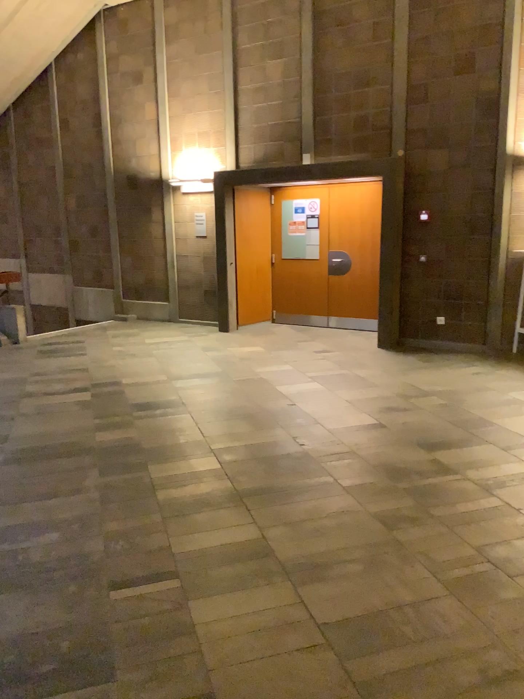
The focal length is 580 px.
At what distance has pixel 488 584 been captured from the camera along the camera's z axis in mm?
2453

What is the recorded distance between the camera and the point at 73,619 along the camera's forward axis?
2.28 meters

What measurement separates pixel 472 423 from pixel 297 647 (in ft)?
9.14

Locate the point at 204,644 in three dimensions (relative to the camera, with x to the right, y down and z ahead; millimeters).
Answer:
(-208, 1117, 2139)

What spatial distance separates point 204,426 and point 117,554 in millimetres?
1746

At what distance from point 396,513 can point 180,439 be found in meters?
1.70

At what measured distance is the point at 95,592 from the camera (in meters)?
2.44

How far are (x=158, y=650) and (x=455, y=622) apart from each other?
3.71 feet

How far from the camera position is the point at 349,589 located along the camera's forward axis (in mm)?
2432

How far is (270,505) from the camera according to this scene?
3188 mm

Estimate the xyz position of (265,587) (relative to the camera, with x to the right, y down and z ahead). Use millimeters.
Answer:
(16, 1042, 2461)

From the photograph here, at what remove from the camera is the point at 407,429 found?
434cm

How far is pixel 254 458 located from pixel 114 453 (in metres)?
0.95

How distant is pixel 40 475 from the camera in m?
3.63

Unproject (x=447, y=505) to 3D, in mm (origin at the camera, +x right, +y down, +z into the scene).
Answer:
(1016, 889, 3152)

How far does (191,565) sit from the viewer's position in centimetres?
263

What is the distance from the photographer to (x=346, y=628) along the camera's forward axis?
2207mm
